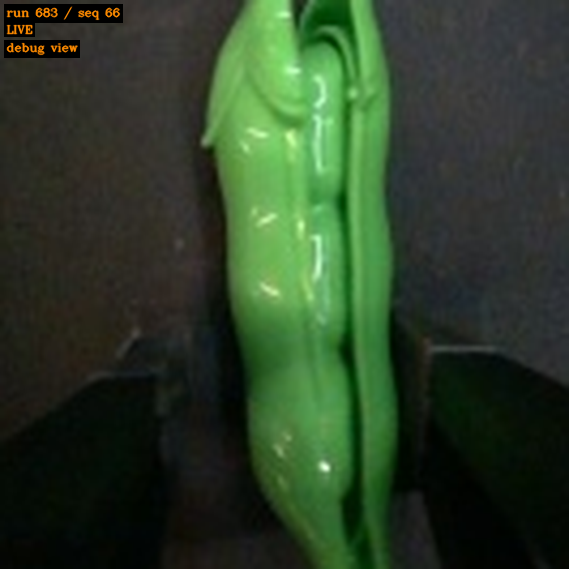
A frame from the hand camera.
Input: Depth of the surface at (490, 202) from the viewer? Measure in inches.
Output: 5.3 inches.
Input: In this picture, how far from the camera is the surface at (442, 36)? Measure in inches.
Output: 5.2 inches.
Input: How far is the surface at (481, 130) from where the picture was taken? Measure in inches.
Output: 5.3 inches.
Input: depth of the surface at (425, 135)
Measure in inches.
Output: 5.3 inches.
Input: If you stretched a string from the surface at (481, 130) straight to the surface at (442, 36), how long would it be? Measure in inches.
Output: 0.6 inches.
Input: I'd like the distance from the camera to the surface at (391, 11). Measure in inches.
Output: 5.2 inches.
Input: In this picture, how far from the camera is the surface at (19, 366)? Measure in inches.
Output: 5.3 inches.
